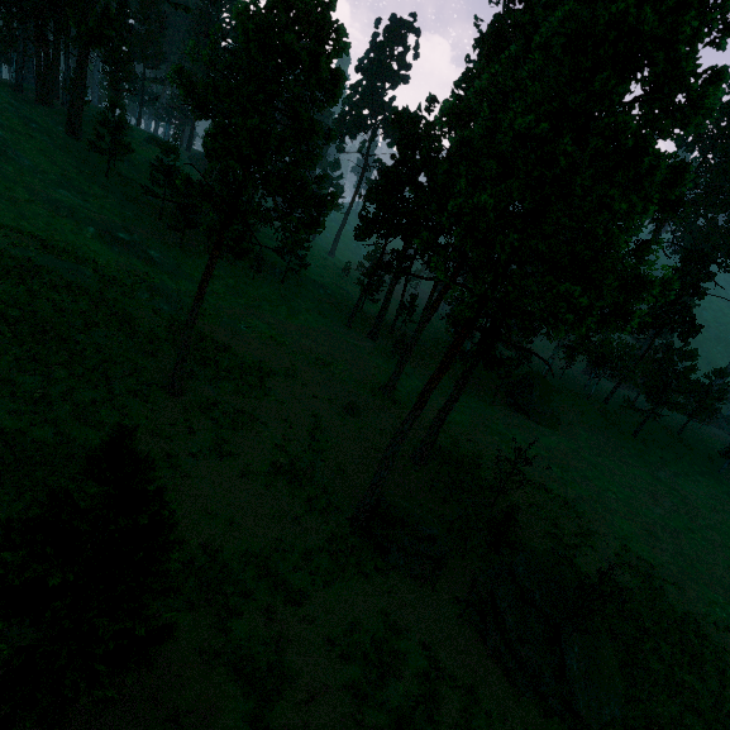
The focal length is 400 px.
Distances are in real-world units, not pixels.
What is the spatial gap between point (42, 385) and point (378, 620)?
19.8 m

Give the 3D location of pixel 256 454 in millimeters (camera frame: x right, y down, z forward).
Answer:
(-6370, 5277, 23920)

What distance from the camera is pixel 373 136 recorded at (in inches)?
2648

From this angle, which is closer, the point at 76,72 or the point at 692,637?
the point at 692,637

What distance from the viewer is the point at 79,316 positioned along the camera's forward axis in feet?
83.8

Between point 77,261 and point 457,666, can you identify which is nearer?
point 457,666

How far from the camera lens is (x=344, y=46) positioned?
61.4ft

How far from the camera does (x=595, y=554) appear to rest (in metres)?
29.0

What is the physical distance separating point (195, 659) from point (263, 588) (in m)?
3.88

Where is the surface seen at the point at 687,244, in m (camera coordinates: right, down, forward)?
(52.93, -19.69, 65.39)

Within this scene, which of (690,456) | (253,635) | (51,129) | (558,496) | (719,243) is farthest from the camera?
(719,243)

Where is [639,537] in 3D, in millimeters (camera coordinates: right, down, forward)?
(23078, 14458, 33820)

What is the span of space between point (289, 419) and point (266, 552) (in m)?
11.1

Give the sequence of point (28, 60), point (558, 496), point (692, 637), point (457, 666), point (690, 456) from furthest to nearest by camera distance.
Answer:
1. point (28, 60)
2. point (690, 456)
3. point (558, 496)
4. point (692, 637)
5. point (457, 666)

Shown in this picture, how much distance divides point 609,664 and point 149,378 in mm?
29083

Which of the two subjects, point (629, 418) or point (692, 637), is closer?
point (692, 637)

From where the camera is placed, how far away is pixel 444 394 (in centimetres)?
4928

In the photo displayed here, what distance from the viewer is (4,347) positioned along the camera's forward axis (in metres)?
20.6

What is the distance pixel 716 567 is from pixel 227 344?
45.5 metres

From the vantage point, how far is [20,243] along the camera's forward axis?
28.1 metres

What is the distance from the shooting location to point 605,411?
196 feet

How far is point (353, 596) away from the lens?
735 inches

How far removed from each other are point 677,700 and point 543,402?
3471cm
